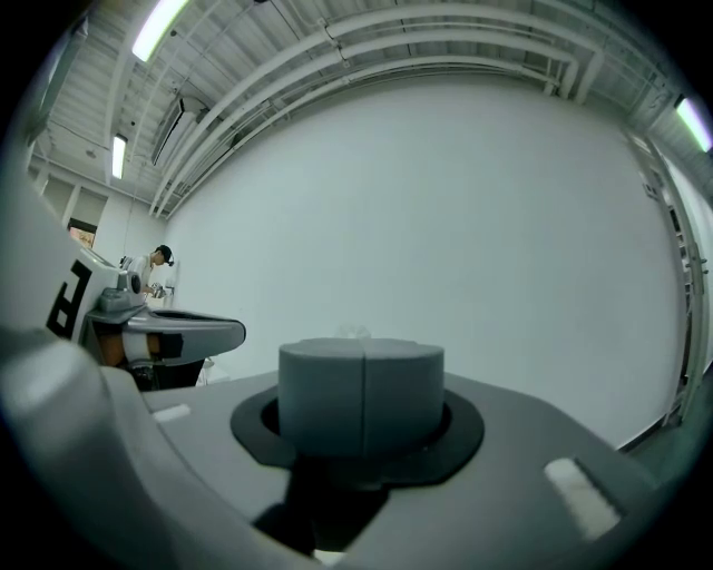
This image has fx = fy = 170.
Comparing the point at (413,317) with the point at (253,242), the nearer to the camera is the point at (413,317).
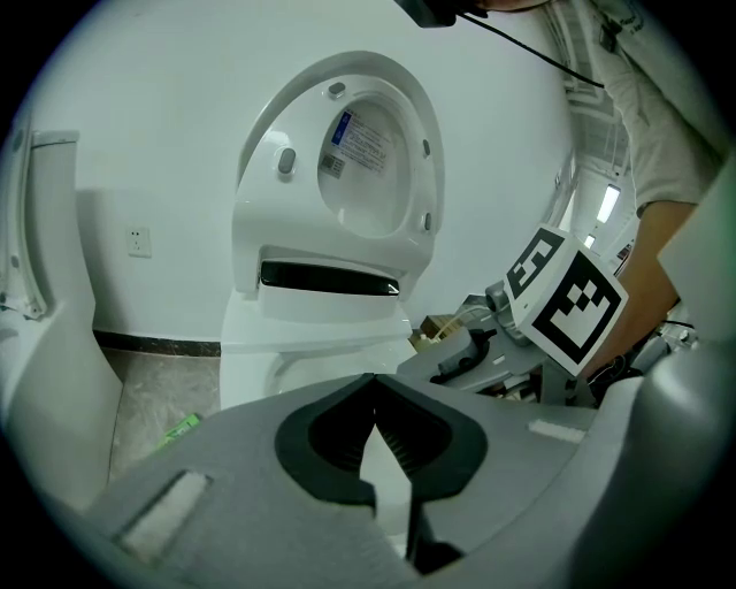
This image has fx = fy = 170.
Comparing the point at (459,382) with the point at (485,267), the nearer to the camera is the point at (459,382).
